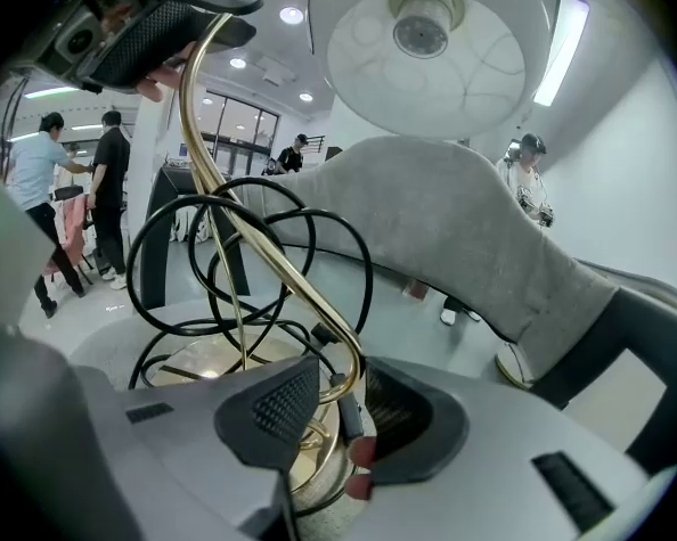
Question: what is distance of the spot at x=475, y=216 to the camera
Answer: 211 mm

Question: what is distance of the spot at x=385, y=291 to the camera
Answer: 1517 mm

Question: what is distance of the spot at x=385, y=253 to the camera
Answer: 291 mm

Question: what is distance of the spot at x=432, y=310 to the camera
Answer: 1334 mm

Question: what is distance of the spot at x=445, y=186 to the camera
Answer: 238 mm

Question: what is distance of the spot at x=390, y=302 to the camera
Answer: 1347 mm

Question: The spot at x=432, y=310 is how far from the spot at x=475, y=216?
Answer: 1337 mm

Question: Give the 3D distance separating the spot at x=390, y=302 and the spot at x=455, y=328.
Answer: 550 mm

